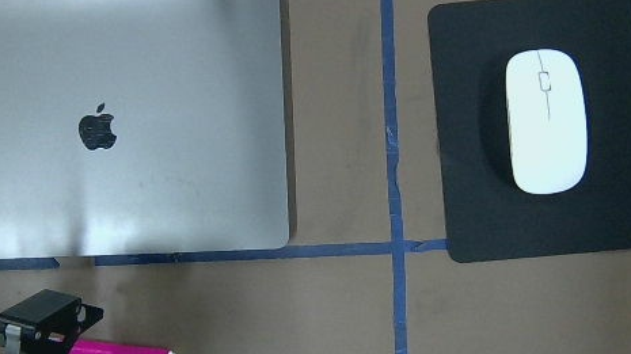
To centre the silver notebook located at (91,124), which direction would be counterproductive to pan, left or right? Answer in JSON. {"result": "right"}
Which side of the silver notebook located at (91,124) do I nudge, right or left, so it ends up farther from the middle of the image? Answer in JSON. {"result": "right"}
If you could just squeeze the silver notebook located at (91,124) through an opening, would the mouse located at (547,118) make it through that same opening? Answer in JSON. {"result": "yes"}
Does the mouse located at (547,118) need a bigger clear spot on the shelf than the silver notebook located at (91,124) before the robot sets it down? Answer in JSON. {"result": "no"}
